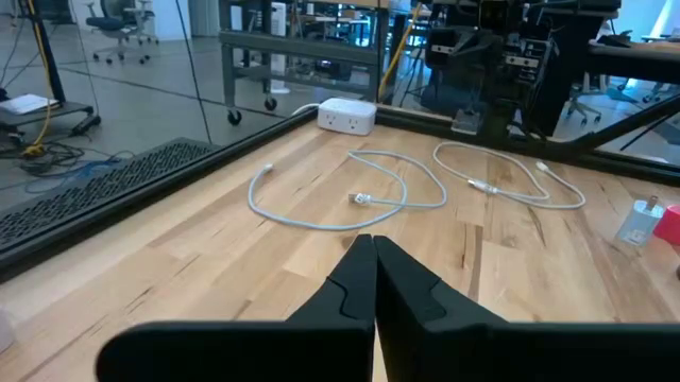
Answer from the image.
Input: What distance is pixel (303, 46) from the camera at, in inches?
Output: Approximately 78.6in.
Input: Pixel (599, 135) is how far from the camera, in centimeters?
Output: Around 57.7cm.
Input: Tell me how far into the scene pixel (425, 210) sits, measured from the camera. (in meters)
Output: Estimated at 0.406m.
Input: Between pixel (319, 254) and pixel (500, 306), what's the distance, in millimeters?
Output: About 162mm, straight-line.
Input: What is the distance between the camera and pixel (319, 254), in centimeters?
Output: Close to 31.8cm.
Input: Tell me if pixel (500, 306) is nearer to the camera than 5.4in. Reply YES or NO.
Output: NO
